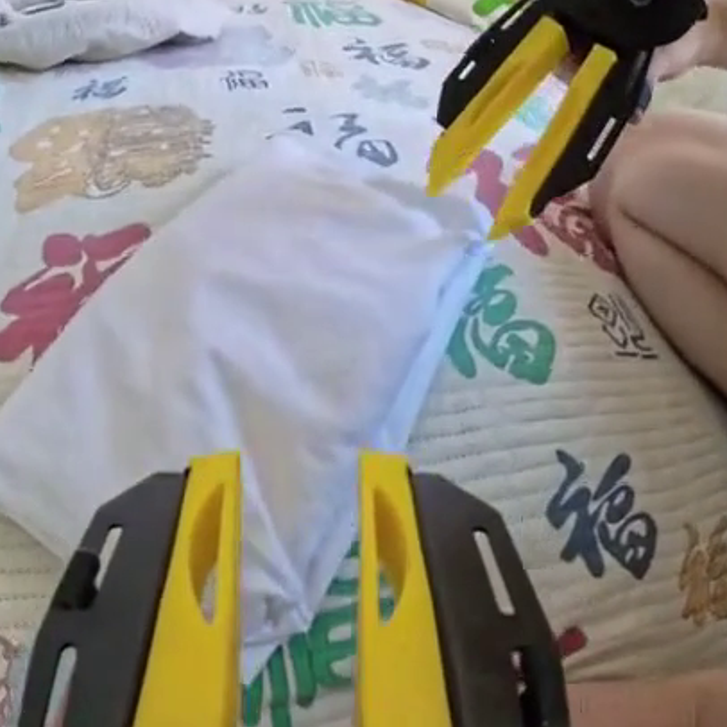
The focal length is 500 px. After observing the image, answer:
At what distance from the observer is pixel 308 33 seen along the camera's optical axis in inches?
25.30

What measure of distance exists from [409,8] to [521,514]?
91.3 cm

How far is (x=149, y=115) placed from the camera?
43.8 cm

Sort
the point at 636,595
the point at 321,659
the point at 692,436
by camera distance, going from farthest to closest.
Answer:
1. the point at 692,436
2. the point at 636,595
3. the point at 321,659

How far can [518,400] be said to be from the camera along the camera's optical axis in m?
0.306

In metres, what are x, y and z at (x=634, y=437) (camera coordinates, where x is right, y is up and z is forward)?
(0.188, -0.045, 0.318)

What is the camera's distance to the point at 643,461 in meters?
0.309

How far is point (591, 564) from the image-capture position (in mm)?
260

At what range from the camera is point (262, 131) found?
43.7 centimetres

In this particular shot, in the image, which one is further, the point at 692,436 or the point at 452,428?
the point at 692,436

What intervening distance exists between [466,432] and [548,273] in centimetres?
17.8

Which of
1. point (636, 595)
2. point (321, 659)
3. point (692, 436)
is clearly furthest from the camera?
point (692, 436)

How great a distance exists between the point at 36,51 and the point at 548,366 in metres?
0.660

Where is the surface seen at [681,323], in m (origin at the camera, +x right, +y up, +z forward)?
(0.262, 0.041, 0.374)

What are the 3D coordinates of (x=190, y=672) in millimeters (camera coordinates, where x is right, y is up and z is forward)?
(-25, -45, 61)

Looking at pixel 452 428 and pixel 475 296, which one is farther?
pixel 475 296

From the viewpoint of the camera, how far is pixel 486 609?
0.077 metres

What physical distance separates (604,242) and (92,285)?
1.415ft

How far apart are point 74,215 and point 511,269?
0.330 meters

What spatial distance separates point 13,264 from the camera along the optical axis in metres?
0.292

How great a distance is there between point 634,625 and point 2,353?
0.411 meters

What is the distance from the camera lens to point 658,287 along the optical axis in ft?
1.258
